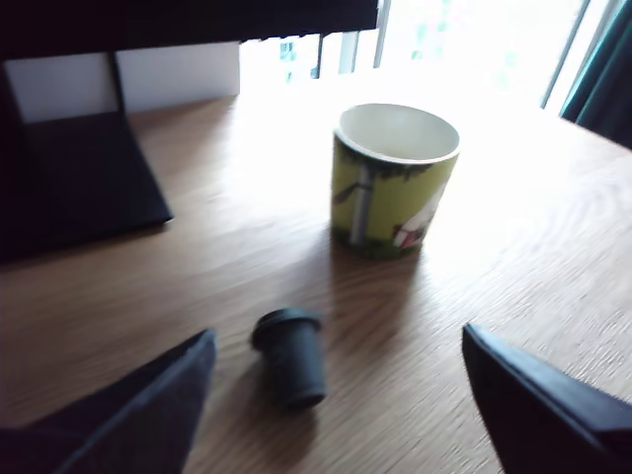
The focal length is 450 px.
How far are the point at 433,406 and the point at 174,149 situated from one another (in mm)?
300

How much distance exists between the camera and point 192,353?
0.377ft

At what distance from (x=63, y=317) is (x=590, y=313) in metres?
0.311

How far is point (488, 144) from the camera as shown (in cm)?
45.3

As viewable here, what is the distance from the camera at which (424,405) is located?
0.224 m

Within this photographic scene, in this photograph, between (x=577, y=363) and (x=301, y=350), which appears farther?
(x=577, y=363)

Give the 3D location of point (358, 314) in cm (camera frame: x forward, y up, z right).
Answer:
(26.7, -4.6, 2.6)

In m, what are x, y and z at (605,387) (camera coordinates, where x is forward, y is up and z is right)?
(0.239, -0.080, 0.154)

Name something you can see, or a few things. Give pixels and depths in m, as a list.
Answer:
- coffee cup (394, 179): 0.261 m
- dark coffee capsule (292, 356): 0.214 m

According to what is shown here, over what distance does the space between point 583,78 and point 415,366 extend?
3.348 ft

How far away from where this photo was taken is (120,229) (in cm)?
30.2

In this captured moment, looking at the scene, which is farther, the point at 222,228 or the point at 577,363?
the point at 222,228

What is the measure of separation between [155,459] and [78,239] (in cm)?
23.1

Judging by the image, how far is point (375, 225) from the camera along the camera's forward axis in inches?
11.34

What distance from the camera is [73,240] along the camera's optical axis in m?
0.291

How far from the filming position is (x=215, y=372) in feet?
0.755

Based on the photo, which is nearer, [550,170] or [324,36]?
[324,36]

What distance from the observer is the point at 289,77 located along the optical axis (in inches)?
22.44
